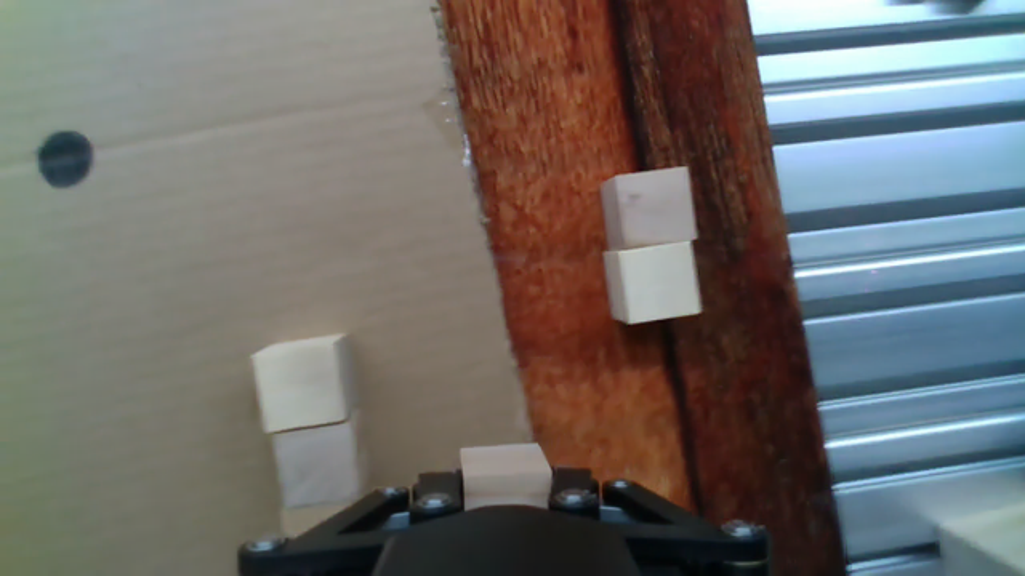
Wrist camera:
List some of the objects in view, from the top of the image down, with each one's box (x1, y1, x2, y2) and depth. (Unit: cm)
- cardboard sheet: [0, 0, 529, 576]; 29.4 cm
- corrugated metal panel: [748, 0, 1025, 576]; 31.9 cm

